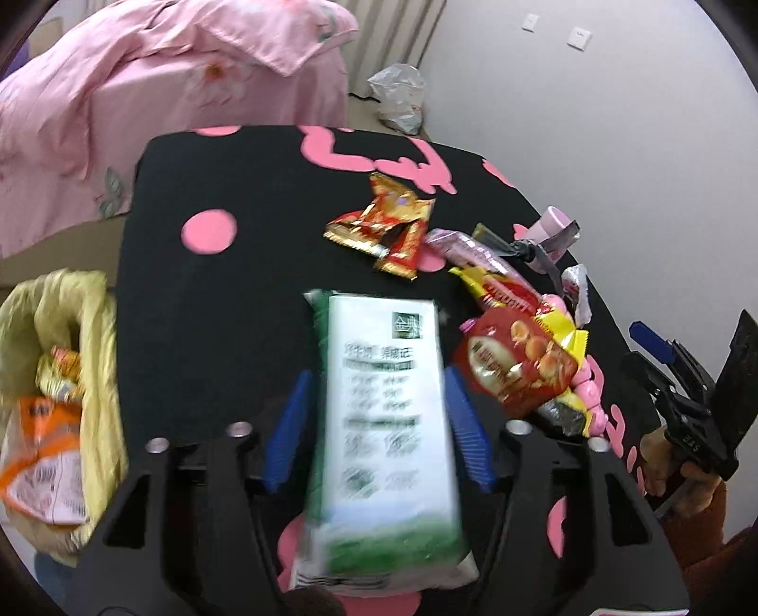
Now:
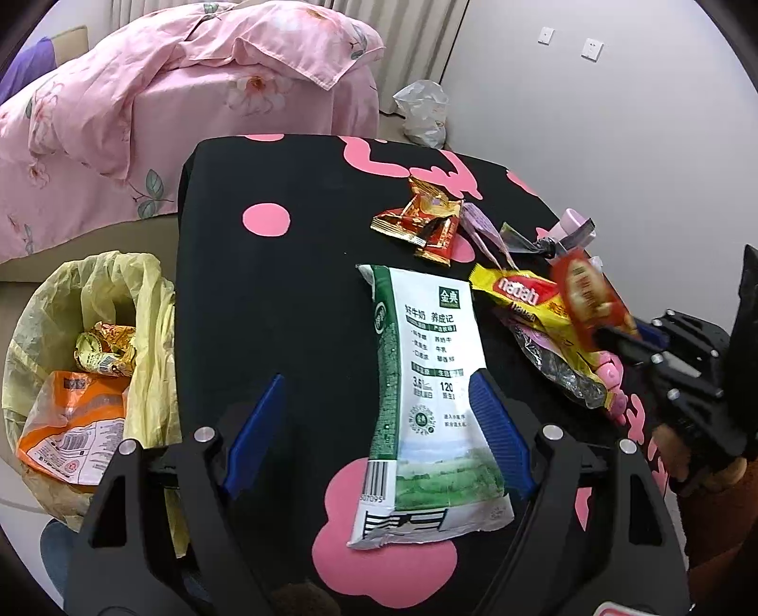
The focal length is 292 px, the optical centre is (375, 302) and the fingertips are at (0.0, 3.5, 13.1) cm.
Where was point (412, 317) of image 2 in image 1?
[353, 358]
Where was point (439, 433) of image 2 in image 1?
[378, 497]
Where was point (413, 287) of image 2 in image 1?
[359, 318]
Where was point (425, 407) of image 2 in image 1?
[360, 469]
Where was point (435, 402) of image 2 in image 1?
[375, 462]
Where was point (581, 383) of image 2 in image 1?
[558, 407]
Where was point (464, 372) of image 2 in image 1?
[417, 420]
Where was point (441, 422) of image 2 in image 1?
[381, 485]
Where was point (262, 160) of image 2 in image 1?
[212, 159]
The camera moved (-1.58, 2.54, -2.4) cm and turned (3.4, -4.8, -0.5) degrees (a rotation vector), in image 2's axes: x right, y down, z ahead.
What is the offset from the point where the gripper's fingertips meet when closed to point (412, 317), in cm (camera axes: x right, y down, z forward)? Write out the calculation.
In image 1: (353, 358)
Lens distortion: small
Without the rotation = (353, 358) rotated by (-3.4, 4.8, 0.5) degrees = (377, 376)
Shift in y = 376 − 317 = 59 px
Pixels from centre = 376 − 302 = 74 px
Depth = (focal length × move down − pixels from centre × move ahead) ÷ shift = (292 × 2.54 − 74 × (-2.4)) ÷ 59 = (741.68 − (-177.6)) ÷ 59 = 919.28 ÷ 59 = 15.6 cm
Right of the camera = (x − centre x) × depth ÷ focal length = (412 − 375) × 15.6 ÷ 292 = 2.0 cm
Down from the camera = (y − centre y) × depth ÷ focal length = (317 − 302) × 15.6 ÷ 292 = 0.8 cm
From the fingertips = (right, down, depth) − fingertips = (2.0, 0.8, 15.6) − (0.0, 3.5, 13.1) = (2.0, -2.7, 2.5) cm
Between the fingers? no
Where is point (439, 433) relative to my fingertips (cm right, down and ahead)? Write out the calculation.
In image 1: (378, 497)
Lens distortion: too large to triangulate
Depth ≈ 12.1 cm
Right of the camera ≈ 2.9 cm
Down from the camera ≈ 5.9 cm
From the fingertips = (right, down, depth) − fingertips = (2.9, 5.9, 12.1) − (0.0, 3.5, 13.1) = (2.9, 2.4, -1.0) cm
Between the fingers? no
